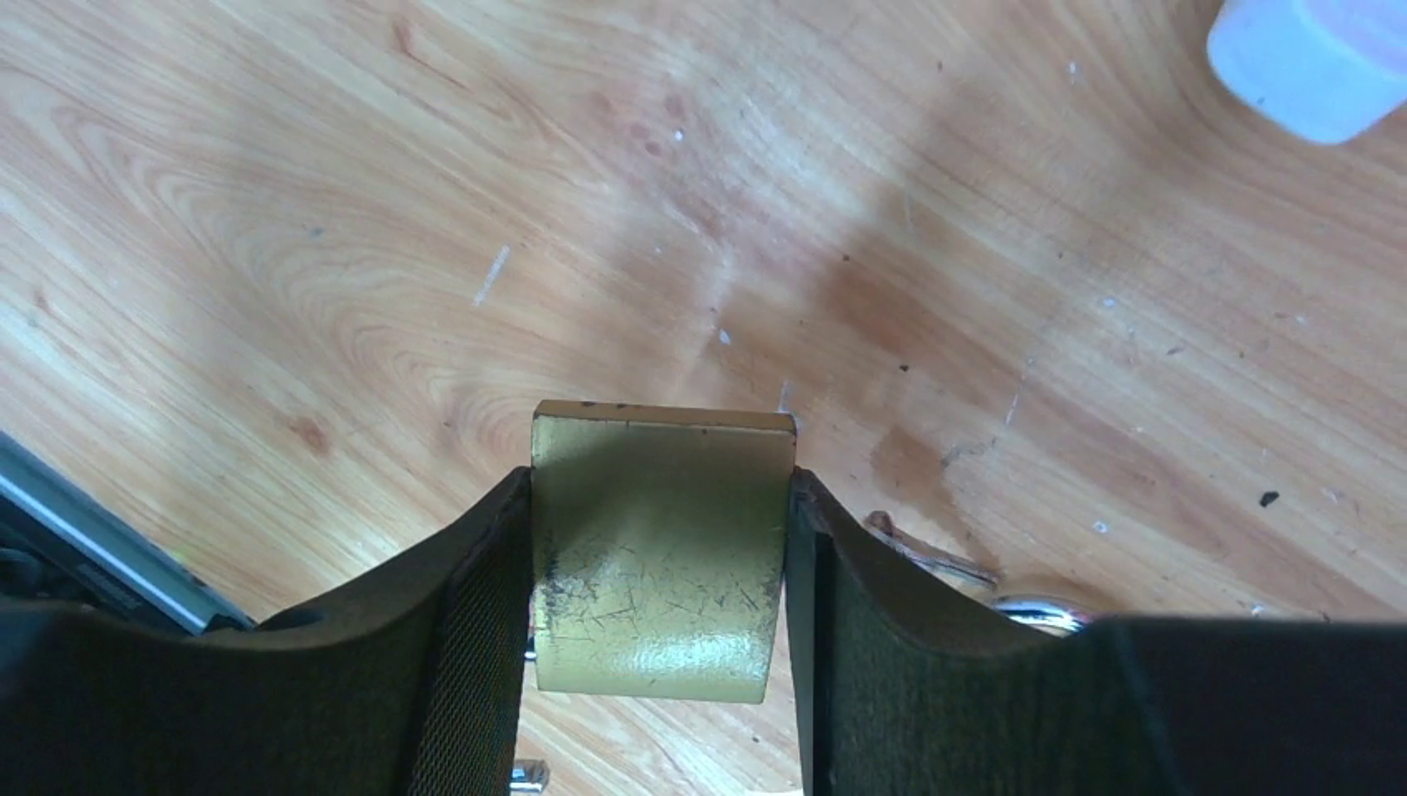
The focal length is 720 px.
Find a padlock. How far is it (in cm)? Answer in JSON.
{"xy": [661, 556], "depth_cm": 13.8}
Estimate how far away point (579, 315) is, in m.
0.200
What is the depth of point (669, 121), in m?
0.172
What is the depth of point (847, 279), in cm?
17.2
